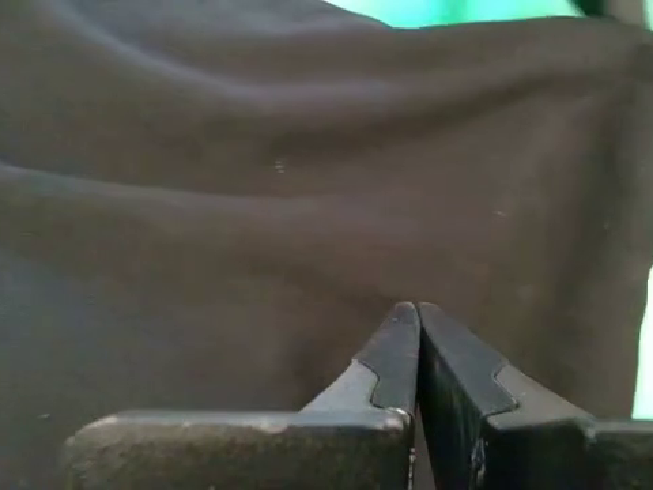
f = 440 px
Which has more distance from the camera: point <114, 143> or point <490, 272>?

Between point <490, 272> and point <114, 143>, the greater distance from the camera belongs to point <114, 143>.

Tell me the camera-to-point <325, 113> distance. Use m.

From where the picture was taken, point <325, 113> is about 0.168 m away.

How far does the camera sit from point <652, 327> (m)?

The z-distance from the camera to point <652, 327> is 0.140 m.

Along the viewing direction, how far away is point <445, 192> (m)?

The camera sees point <445, 192> at a depth of 0.161 m.

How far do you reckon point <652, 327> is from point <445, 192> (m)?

Straight-line distance, point <652, 327> to point <445, 192>: 0.084 m.

